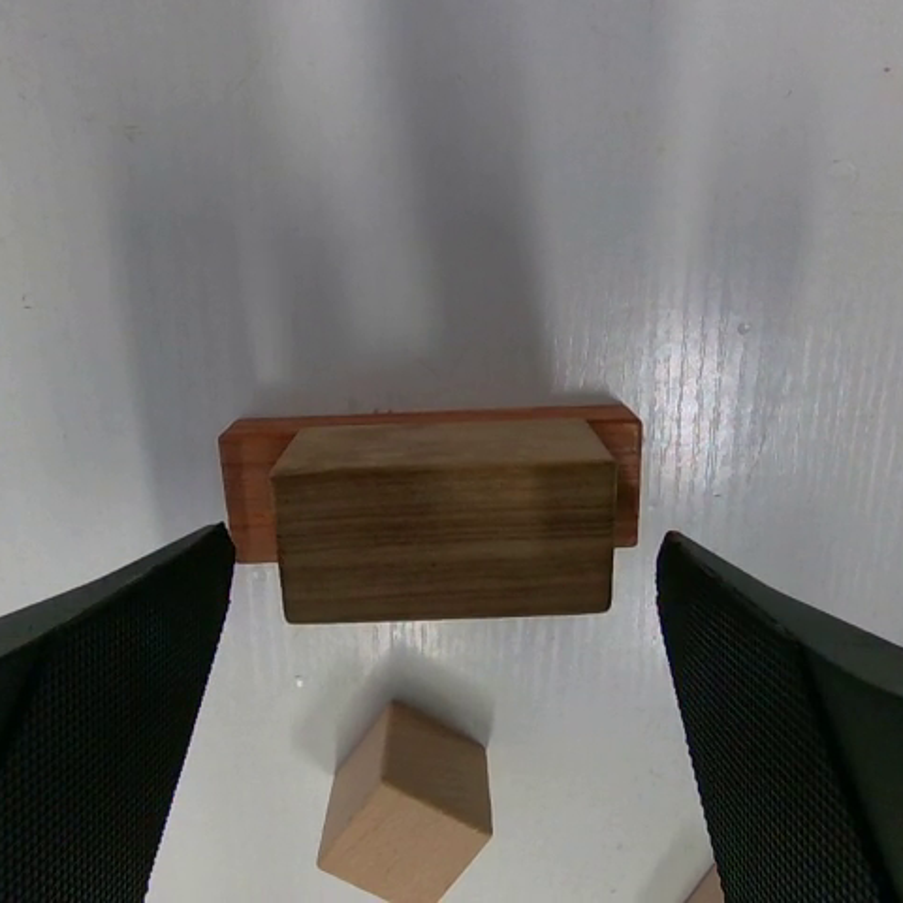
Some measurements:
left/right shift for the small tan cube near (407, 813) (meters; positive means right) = -0.008
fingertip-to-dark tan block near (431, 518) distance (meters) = 0.024
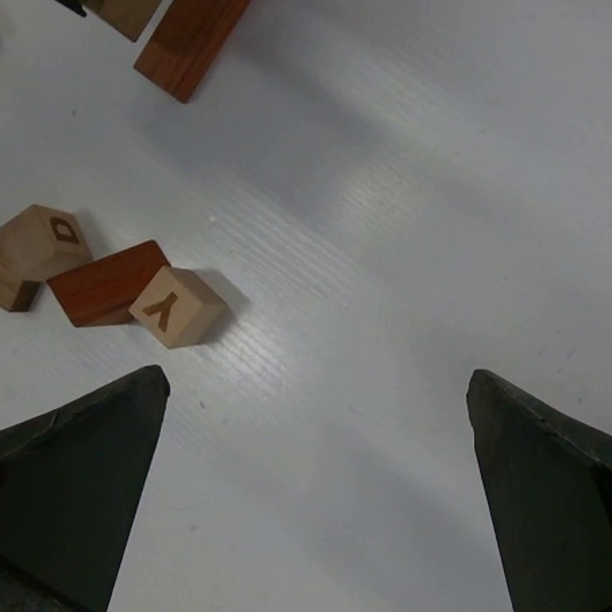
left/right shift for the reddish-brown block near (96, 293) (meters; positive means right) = -0.116
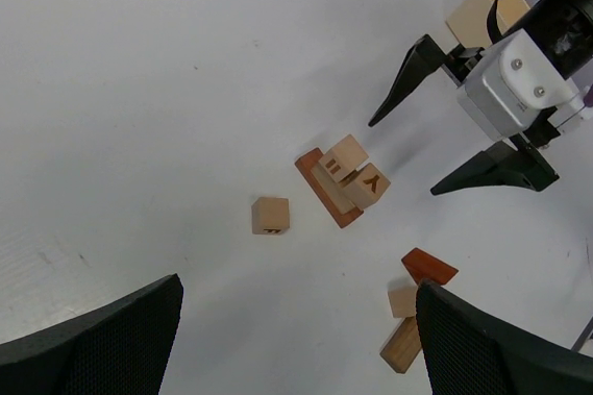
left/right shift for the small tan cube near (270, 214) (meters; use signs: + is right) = -0.037
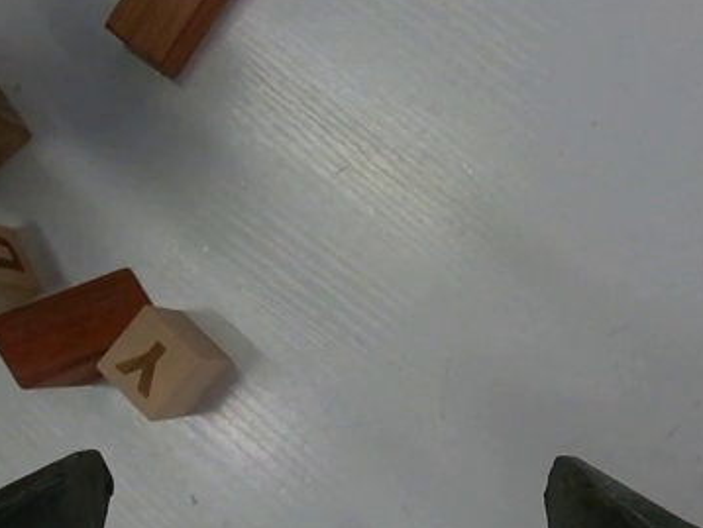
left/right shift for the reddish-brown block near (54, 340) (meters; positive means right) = -0.104
